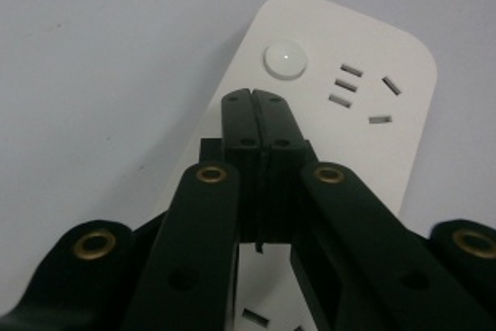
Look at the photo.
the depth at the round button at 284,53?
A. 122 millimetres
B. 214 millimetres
A

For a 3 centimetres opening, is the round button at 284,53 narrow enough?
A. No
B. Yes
B

